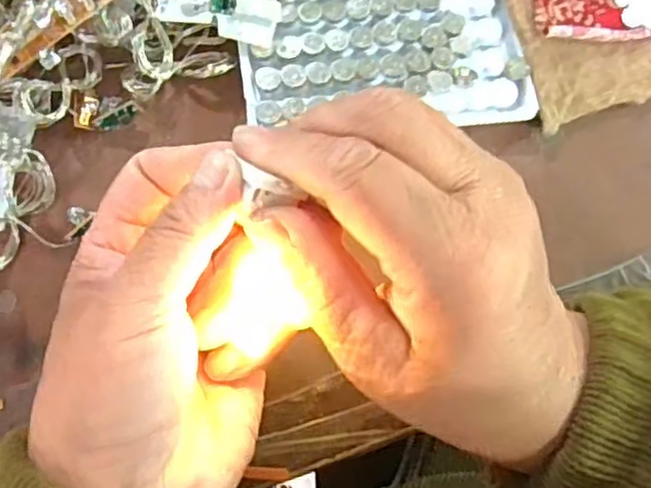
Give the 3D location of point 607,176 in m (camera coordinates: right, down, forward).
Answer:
(0.125, -0.032, 0.323)

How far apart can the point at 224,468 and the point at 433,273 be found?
0.087 meters

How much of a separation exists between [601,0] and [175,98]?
206 millimetres

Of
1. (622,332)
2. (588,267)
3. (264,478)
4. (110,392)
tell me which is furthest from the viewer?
(588,267)

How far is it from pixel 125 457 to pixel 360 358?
0.070 meters

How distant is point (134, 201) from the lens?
0.223 meters

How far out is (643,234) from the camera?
317 millimetres

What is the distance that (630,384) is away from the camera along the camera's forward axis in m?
0.215

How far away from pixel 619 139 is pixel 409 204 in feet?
0.617

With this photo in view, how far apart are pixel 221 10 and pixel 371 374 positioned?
0.579 feet

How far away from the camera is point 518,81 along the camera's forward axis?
318mm

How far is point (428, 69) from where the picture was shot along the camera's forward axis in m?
0.311

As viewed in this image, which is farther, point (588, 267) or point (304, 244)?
point (588, 267)

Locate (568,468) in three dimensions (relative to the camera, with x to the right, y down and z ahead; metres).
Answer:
(0.068, 0.064, 0.213)

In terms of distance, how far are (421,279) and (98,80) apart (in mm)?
200

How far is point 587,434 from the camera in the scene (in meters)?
0.211

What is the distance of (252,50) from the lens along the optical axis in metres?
0.305

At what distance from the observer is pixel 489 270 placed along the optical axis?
0.176 m

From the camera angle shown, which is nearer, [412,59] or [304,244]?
[304,244]

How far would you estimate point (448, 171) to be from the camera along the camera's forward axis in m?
0.188

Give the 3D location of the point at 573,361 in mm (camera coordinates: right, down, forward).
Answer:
(71, 34, 215)

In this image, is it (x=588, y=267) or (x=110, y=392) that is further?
(x=588, y=267)

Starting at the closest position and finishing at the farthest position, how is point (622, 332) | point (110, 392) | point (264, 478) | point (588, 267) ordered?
point (110, 392) < point (622, 332) < point (264, 478) < point (588, 267)
